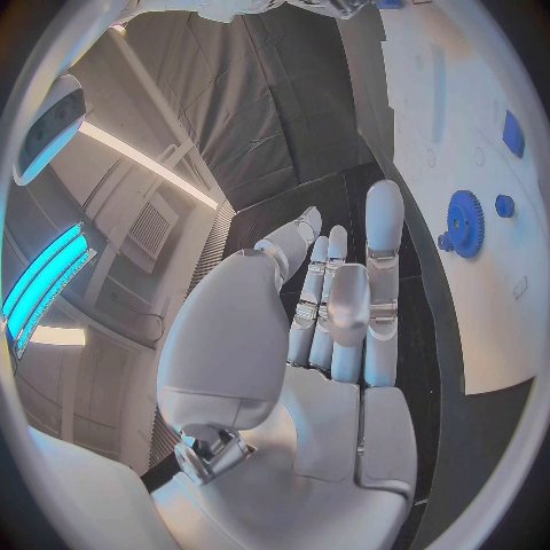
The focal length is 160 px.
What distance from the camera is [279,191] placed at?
1241 mm

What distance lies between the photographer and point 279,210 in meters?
1.133

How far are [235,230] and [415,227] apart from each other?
1.263 meters

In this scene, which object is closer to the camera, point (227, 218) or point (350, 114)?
point (350, 114)

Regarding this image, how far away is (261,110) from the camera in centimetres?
82.0

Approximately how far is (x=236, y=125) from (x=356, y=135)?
83.9 centimetres

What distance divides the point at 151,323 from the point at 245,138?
162.4 cm

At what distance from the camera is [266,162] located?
1.084m

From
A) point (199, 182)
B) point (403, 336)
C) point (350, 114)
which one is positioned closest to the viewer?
point (403, 336)

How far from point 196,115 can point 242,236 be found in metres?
0.870

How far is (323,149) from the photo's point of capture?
92.8cm

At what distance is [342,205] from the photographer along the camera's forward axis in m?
0.864

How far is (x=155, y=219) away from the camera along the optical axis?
1375 mm

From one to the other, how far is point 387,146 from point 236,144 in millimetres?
1101

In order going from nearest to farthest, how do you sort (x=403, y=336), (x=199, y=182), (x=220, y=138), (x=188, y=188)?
(x=403, y=336) → (x=220, y=138) → (x=188, y=188) → (x=199, y=182)

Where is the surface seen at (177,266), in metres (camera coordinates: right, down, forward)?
(-1.151, -0.089, 1.569)

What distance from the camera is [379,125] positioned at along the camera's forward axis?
10.65 inches

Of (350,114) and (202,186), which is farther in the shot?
(202,186)

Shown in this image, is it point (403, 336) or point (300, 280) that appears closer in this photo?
point (403, 336)

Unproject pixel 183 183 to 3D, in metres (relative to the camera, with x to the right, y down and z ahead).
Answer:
(-0.953, -0.751, 1.318)

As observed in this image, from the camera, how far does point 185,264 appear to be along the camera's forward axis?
1.642 metres

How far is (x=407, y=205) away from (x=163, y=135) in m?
2.795

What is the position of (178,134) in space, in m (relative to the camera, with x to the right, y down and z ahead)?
(-1.542, -1.758, 1.754)
